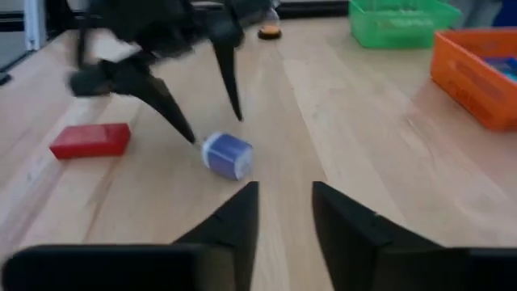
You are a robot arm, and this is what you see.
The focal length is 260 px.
(1) Please estimate how far the orange tray at (478, 86) lies ahead of the gripper tips along its pointing axis. Use mm. Format: JSON
Solution: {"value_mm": 187}
(2) wrist cam says up or down from the gripper axis for the orange tray at (478, 86)? Format: JSON
Solution: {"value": "up"}
(3) Looking at the gripper, is the orange tray at (478, 86) off to its left or its right? Format: JSON
Solution: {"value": "right"}
